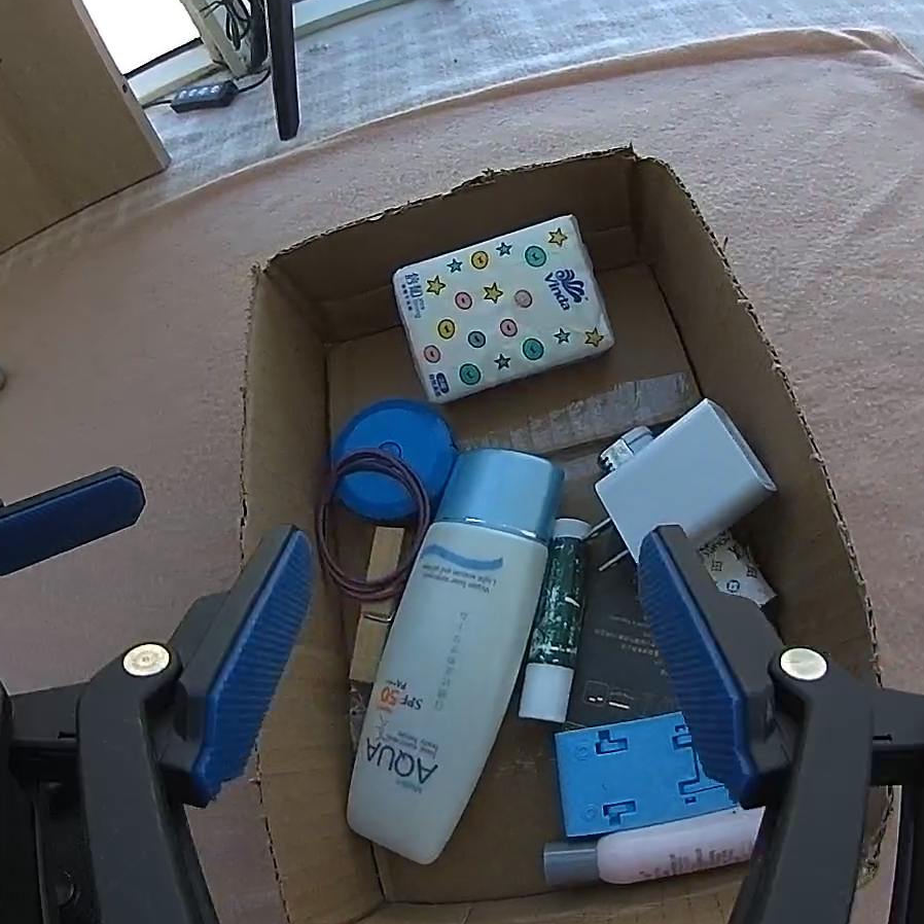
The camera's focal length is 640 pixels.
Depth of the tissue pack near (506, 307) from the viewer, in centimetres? Somewhere near 24 cm.
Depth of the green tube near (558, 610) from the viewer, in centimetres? Somewhere near 19 cm.
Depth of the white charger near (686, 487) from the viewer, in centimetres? Somewhere near 18 cm.
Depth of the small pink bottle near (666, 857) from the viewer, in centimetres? Somewhere near 14 cm.
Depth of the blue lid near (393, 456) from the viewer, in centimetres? Somewhere near 24 cm.
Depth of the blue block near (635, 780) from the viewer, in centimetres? Somewhere near 16 cm.
